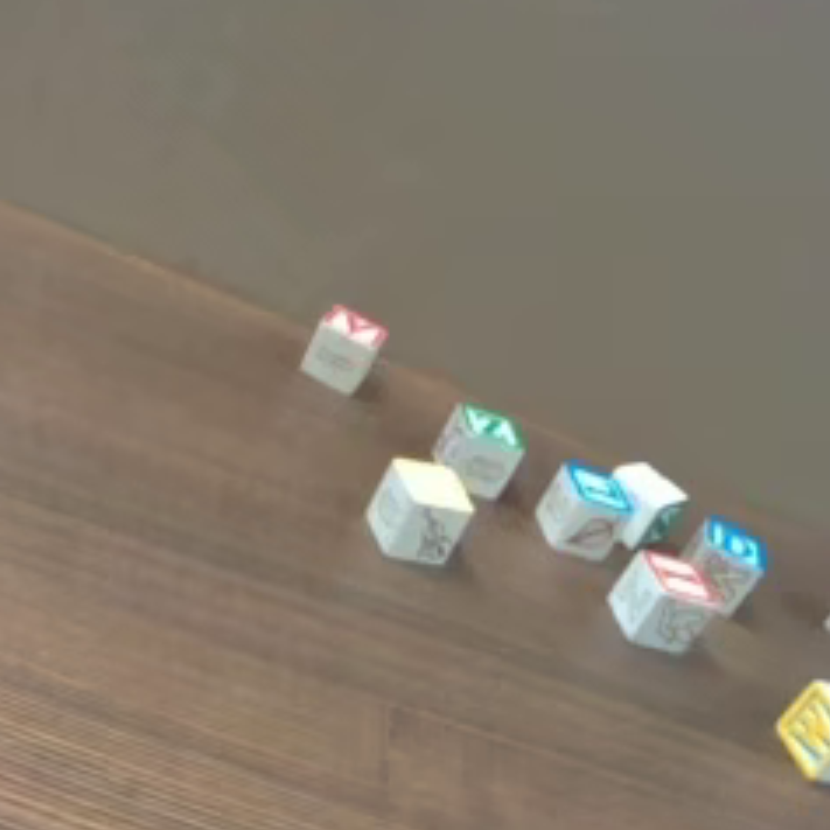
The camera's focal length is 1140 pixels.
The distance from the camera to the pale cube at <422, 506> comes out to 45.8 centimetres.
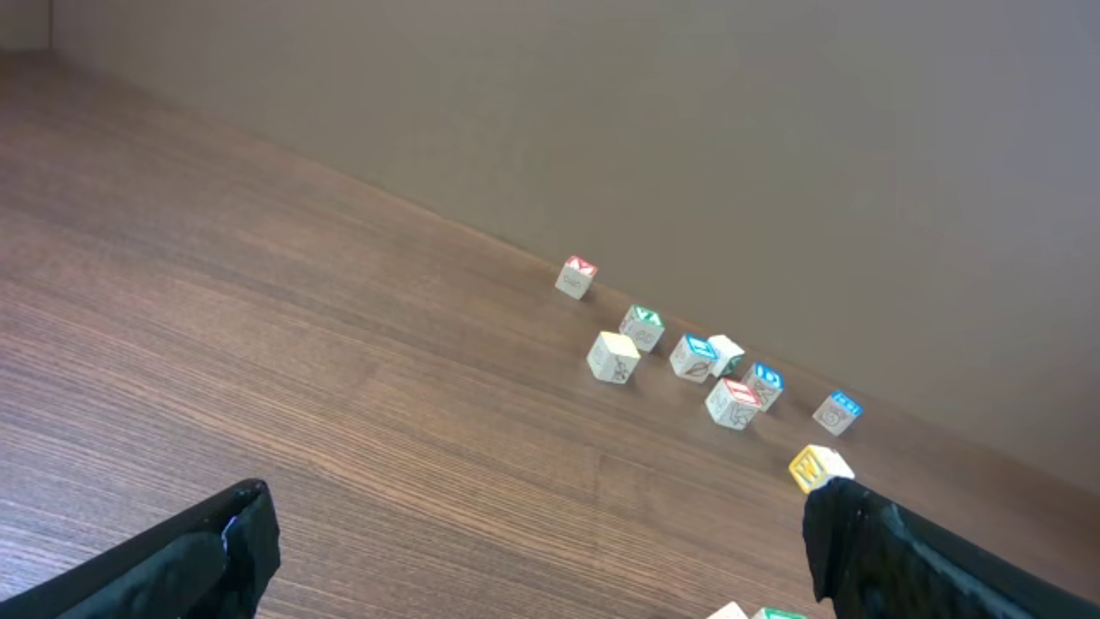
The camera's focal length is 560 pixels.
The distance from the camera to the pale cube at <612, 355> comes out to 45.9 centimetres.
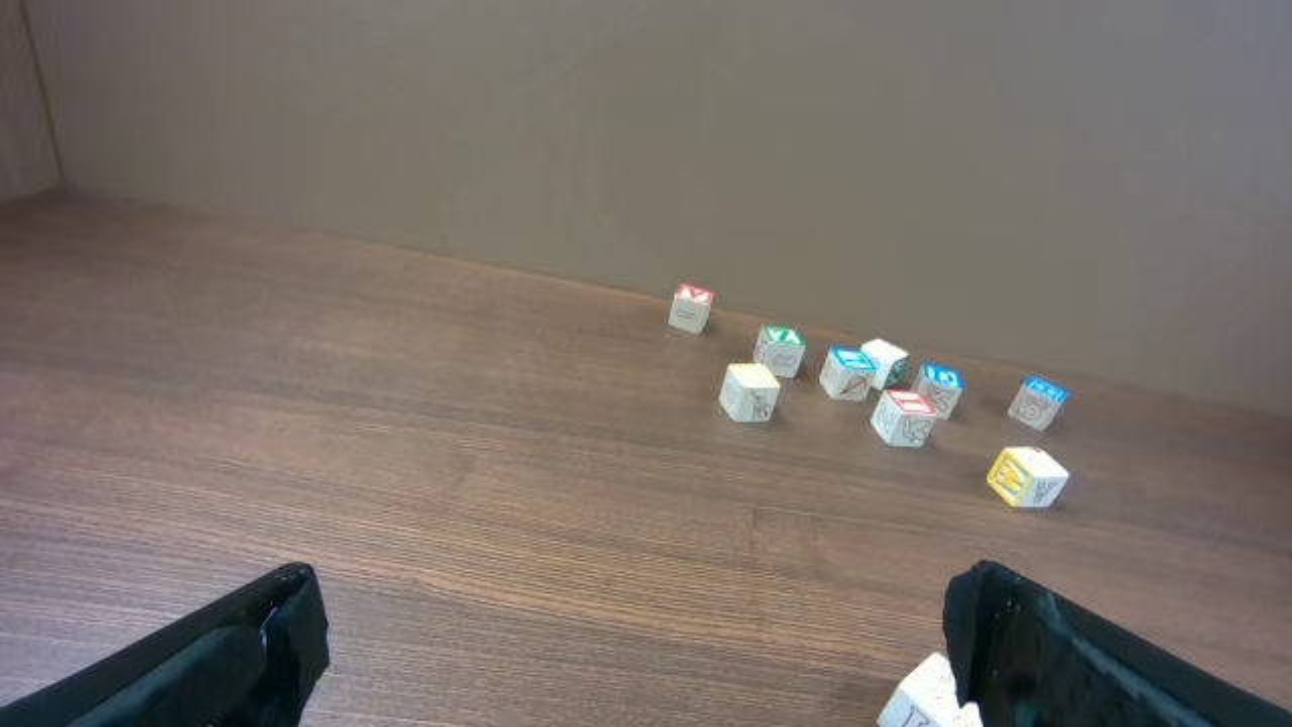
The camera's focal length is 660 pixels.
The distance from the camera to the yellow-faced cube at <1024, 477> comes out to 42.7 centimetres.
